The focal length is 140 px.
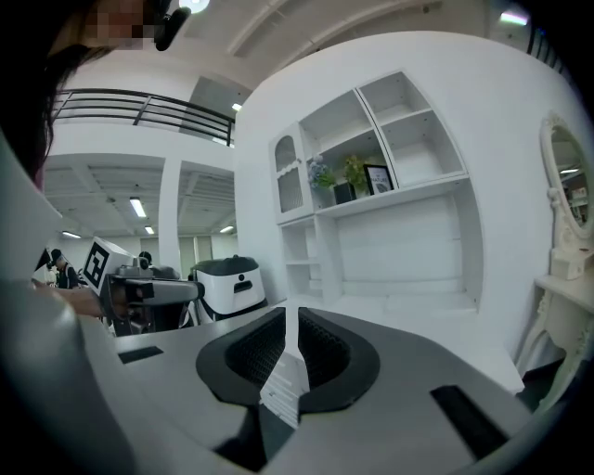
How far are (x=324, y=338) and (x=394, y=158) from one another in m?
0.917

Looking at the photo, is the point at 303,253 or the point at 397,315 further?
the point at 303,253

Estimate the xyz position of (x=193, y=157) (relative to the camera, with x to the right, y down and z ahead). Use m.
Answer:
(-1.389, -1.087, 1.501)

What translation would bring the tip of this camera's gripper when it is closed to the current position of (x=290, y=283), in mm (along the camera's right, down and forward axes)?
(-32, 249, 786)

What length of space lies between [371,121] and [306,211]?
54.9cm

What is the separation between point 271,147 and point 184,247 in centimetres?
630.6

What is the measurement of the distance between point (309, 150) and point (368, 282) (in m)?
0.878

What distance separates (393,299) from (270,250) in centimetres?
109.7

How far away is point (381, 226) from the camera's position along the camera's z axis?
28.15 inches

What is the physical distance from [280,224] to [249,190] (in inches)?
39.93

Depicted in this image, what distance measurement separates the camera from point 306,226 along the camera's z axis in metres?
1.042

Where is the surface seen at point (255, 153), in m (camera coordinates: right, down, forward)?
(-0.498, -1.037, 1.552)

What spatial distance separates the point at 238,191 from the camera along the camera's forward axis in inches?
72.45

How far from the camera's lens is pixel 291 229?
3.204 feet

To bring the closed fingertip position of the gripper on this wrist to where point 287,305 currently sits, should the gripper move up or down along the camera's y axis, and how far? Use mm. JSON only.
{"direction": "down", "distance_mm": 359}

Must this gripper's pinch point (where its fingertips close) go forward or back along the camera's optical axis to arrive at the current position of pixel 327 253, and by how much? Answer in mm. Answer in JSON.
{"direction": "forward", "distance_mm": 654}

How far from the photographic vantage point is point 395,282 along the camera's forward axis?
652 mm

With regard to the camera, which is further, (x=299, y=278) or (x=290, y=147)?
(x=299, y=278)

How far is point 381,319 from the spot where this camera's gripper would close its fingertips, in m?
0.594

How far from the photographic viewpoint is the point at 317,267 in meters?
1.011

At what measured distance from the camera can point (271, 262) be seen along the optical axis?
1.364 meters

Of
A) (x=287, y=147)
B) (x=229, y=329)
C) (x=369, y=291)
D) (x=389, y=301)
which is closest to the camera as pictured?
(x=229, y=329)

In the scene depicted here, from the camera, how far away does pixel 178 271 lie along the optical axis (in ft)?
4.132

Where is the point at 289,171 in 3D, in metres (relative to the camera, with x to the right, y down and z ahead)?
(-0.043, -0.411, 0.822)

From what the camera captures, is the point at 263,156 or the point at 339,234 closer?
the point at 339,234

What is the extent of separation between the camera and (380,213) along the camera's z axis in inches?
28.17

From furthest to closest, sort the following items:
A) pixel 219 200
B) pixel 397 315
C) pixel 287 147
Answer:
pixel 219 200
pixel 287 147
pixel 397 315
